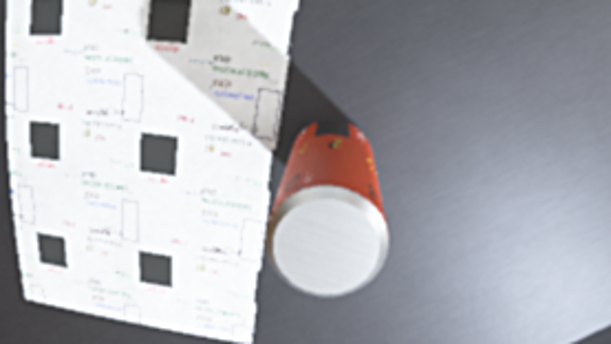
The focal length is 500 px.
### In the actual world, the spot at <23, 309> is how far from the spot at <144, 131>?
8.6 inches.

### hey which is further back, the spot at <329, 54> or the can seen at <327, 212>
The spot at <329, 54>.

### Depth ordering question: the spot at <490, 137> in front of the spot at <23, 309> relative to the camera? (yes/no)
Yes.

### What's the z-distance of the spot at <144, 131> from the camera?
13.3 inches.

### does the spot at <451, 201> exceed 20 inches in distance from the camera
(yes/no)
No.

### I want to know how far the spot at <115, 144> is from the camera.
13.4 inches.

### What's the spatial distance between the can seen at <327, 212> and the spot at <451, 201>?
6.5 inches.

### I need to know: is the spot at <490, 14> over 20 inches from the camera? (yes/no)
No.

